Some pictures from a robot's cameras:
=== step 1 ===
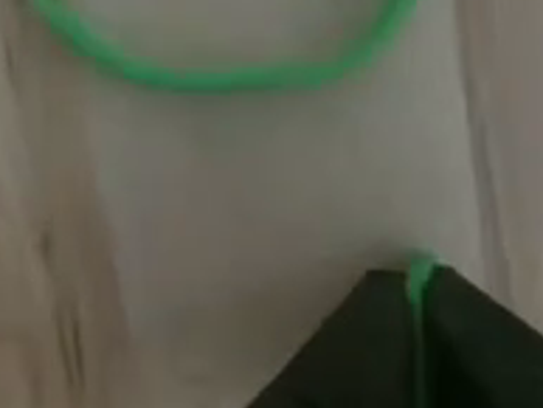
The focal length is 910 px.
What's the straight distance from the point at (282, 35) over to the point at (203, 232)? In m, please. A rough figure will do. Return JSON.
{"estimate_m": 0.02}
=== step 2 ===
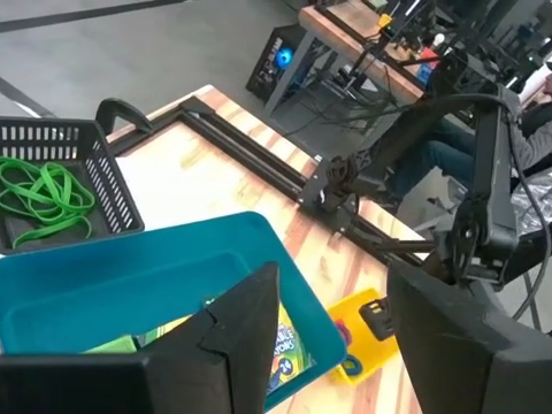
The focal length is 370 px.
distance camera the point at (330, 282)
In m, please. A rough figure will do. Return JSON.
{"estimate_m": 0.70}
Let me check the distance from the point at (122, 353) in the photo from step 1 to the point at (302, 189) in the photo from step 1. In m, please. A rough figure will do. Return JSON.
{"estimate_m": 0.02}
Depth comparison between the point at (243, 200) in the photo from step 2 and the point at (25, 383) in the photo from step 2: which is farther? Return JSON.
{"estimate": "point at (243, 200) in the photo from step 2"}
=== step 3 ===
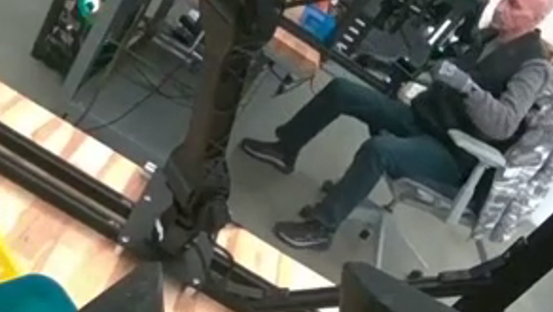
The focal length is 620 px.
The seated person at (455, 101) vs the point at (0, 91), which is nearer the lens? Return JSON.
{"estimate": "point at (0, 91)"}
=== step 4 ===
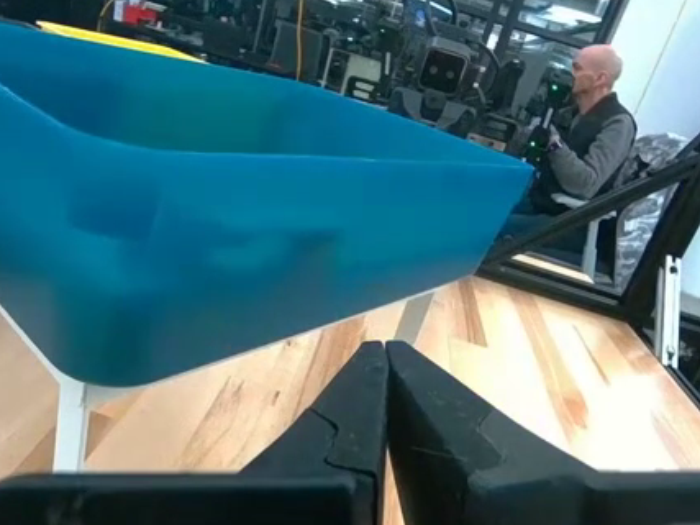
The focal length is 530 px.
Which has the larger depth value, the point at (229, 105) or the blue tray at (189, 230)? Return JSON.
{"estimate": "point at (229, 105)"}
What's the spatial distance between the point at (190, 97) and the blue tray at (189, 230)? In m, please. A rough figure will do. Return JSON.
{"estimate_m": 0.22}
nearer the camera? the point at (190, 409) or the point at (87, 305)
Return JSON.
{"estimate": "point at (87, 305)"}
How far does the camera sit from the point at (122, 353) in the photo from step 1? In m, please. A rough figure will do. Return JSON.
{"estimate_m": 0.09}
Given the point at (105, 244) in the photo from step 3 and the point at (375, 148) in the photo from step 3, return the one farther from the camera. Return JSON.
{"estimate": "point at (375, 148) in the photo from step 3"}
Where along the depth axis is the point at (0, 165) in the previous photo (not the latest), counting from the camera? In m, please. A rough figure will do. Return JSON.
{"estimate_m": 0.75}
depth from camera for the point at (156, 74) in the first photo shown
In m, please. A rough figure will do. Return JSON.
{"estimate_m": 0.08}
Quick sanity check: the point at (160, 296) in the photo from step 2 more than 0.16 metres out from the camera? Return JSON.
{"estimate": true}
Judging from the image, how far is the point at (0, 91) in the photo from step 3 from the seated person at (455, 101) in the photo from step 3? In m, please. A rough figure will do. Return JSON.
{"estimate_m": 1.78}
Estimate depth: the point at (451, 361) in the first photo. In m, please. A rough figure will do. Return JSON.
{"estimate_m": 0.08}
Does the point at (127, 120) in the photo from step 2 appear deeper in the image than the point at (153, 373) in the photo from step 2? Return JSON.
{"estimate": true}
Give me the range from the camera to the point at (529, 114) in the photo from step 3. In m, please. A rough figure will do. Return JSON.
{"estimate_m": 2.24}
